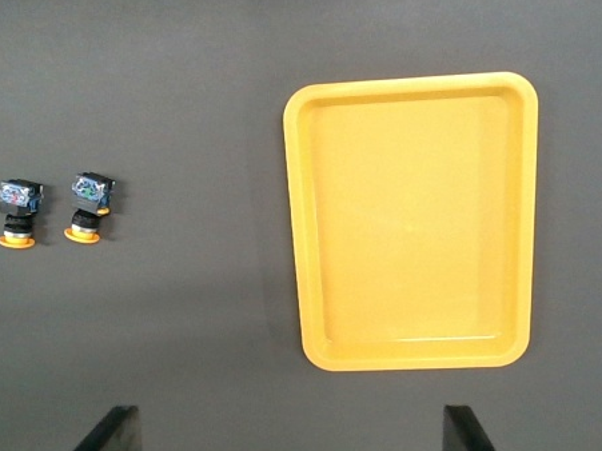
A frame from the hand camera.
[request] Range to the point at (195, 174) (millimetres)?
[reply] 613 mm.
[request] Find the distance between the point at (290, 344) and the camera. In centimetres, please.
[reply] 64.9 cm.
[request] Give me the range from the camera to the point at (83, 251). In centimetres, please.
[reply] 65.3 cm.
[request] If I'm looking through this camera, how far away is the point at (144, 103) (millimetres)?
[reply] 601 mm.
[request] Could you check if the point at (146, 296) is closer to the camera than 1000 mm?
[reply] Yes.
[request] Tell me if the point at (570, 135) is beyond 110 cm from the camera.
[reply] No.
